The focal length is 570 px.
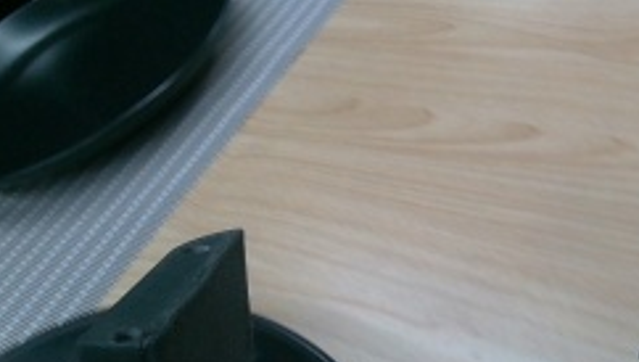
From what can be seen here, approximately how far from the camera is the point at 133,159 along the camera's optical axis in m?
0.327

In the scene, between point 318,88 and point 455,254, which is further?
point 318,88

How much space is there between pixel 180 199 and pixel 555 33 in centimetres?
19.5

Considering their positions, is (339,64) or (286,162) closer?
(286,162)

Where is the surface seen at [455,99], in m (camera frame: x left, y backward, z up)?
(-0.062, -0.259, 0.037)

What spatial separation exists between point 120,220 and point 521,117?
198mm

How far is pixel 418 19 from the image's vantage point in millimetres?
309

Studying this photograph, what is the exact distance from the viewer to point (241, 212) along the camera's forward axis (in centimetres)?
26.6

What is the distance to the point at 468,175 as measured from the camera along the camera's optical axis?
8.95 inches

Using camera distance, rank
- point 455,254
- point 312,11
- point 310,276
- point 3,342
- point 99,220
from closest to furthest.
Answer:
point 455,254 < point 310,276 < point 3,342 < point 99,220 < point 312,11

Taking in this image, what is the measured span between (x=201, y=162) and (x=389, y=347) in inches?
5.97

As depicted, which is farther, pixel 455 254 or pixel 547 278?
pixel 455 254

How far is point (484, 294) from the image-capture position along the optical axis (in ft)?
0.626

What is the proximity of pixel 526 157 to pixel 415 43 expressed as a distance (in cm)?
10.2

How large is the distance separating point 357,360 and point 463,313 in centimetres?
4.0

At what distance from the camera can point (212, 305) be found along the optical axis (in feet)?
0.280

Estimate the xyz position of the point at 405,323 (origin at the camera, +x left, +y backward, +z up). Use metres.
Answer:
(-0.030, -0.196, -0.050)

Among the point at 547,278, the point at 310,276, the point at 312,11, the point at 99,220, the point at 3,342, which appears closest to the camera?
the point at 547,278

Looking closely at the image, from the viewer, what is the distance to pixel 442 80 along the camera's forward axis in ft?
0.886

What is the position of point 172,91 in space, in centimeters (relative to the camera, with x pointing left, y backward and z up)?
(7.7, -32.6, 4.7)

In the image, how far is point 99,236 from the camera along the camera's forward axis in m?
0.296

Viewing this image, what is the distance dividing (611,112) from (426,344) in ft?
0.396

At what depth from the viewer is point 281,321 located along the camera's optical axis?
21.9cm
